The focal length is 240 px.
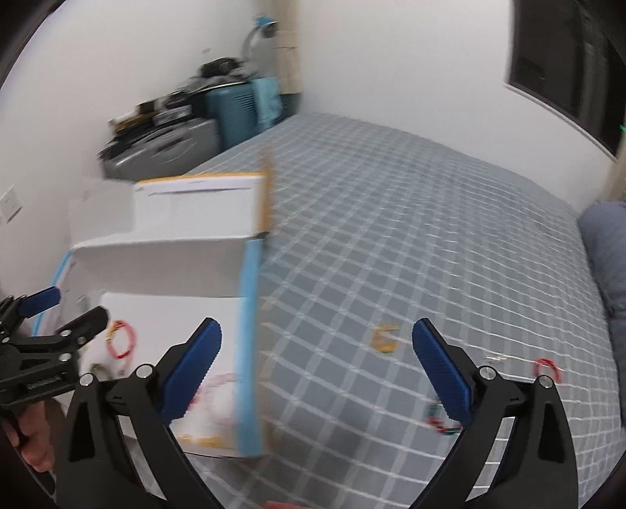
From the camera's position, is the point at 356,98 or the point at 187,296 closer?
the point at 187,296

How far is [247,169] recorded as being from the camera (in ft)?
2.314

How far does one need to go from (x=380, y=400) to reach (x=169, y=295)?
0.347 m

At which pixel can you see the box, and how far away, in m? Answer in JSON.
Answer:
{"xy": [164, 255], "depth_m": 0.272}

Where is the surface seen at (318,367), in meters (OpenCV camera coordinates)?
(-0.001, 0.140, 0.281)

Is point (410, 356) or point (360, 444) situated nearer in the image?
point (360, 444)

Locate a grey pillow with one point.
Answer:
(605,251)

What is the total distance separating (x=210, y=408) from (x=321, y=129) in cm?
102.3

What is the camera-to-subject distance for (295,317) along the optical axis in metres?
0.335

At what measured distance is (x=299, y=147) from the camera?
84.2 cm

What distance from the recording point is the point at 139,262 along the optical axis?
0.906ft

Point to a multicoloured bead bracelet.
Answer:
(440, 425)

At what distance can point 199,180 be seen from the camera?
1.486 feet

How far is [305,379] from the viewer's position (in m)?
0.267

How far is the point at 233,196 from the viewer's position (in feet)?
1.550

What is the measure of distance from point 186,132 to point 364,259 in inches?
29.14

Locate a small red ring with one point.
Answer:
[548,368]

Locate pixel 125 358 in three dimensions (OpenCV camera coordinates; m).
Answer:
(-0.289, 0.153, 0.247)

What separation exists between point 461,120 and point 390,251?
2.611 ft

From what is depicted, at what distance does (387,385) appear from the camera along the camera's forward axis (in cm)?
26.5

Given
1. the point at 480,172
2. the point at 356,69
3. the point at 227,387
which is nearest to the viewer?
the point at 227,387
